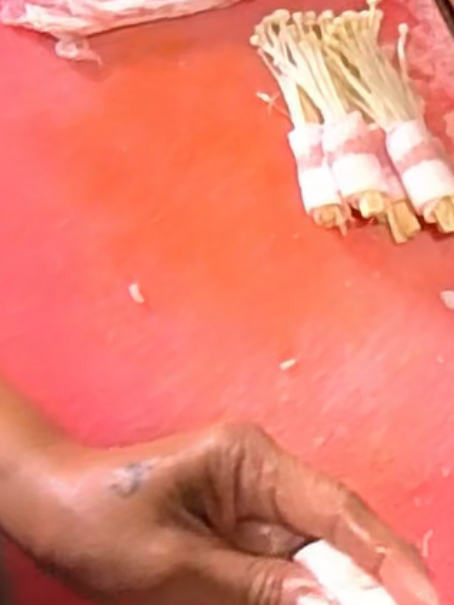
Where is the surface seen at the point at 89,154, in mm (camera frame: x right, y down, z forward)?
(-67, -72, 452)

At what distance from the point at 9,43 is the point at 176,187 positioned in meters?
0.121

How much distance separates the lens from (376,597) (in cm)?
27.4

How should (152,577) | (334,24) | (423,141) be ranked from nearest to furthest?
(152,577), (423,141), (334,24)

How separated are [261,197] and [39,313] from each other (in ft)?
0.380

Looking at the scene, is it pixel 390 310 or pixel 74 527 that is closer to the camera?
pixel 74 527

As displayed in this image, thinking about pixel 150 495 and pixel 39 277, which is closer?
pixel 150 495

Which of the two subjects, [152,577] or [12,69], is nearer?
[152,577]

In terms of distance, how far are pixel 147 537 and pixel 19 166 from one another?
0.225 meters

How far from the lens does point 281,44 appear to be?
0.466m

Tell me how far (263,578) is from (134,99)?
0.261 m

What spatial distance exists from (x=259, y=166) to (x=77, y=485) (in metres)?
0.199

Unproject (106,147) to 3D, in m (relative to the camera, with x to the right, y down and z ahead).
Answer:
(-0.059, -0.076, 0.454)

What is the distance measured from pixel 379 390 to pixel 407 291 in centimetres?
4.9

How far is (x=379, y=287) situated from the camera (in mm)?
435

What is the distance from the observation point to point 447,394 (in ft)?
1.374

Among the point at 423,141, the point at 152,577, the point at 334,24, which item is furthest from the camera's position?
the point at 334,24

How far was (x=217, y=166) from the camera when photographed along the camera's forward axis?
45.0 cm

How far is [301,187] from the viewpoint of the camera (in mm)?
434

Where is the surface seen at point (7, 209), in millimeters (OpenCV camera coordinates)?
(-103, -45, 442)

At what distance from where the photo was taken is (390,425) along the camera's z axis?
41.6 centimetres

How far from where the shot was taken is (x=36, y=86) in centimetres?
46.8

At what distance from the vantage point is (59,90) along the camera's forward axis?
1.534 ft
